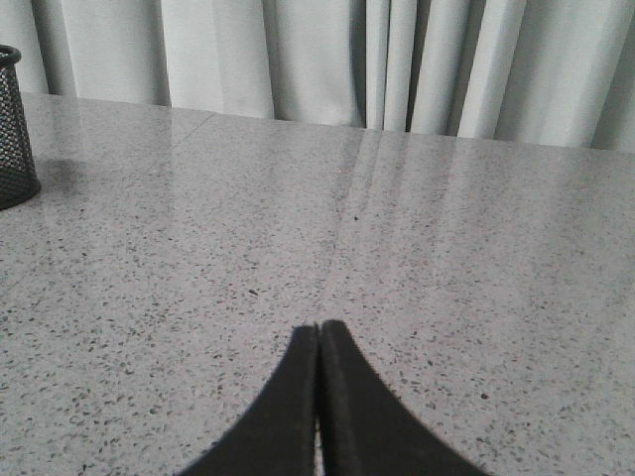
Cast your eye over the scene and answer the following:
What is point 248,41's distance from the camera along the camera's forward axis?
573 millimetres

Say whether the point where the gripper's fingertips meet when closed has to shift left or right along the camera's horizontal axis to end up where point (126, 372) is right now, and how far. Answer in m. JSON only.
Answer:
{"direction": "left", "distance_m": 0.085}

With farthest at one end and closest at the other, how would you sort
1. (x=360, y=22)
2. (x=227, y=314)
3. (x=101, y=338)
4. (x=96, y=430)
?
1. (x=360, y=22)
2. (x=227, y=314)
3. (x=101, y=338)
4. (x=96, y=430)

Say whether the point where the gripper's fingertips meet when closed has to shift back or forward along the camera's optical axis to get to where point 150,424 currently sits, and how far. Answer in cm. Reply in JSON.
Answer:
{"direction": "forward", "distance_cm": 7.1}

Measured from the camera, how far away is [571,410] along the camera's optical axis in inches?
8.37

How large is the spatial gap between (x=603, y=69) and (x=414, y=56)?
0.702 feet

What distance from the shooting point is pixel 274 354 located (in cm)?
22.9

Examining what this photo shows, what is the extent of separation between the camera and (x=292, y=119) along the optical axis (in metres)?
0.644

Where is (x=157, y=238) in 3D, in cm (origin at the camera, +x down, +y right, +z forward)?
(0.7, -10.7, 31.6)

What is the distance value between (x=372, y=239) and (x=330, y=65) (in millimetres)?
342

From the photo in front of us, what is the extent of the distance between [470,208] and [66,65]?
537 mm

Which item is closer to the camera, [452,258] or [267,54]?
[452,258]

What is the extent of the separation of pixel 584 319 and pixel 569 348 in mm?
33

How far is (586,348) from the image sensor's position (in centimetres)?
25.1

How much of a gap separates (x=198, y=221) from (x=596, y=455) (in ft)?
0.863

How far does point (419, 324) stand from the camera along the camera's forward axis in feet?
0.843

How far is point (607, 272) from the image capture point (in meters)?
0.323

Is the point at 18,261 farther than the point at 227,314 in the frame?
Yes

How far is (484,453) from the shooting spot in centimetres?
18.9

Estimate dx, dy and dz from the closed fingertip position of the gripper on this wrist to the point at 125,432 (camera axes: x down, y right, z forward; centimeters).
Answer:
(4.6, -7.4, 6.7)

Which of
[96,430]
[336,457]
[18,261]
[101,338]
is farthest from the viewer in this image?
[18,261]

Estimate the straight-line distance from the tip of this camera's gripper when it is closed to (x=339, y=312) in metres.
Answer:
0.144

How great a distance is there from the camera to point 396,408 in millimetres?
77

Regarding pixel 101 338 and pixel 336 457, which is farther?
pixel 101 338

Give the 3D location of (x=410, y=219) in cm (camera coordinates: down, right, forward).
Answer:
(-0.6, 6.8, 37.2)

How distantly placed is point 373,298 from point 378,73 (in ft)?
1.275

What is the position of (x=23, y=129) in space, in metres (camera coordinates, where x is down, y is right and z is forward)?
(-0.069, -0.208, 0.342)
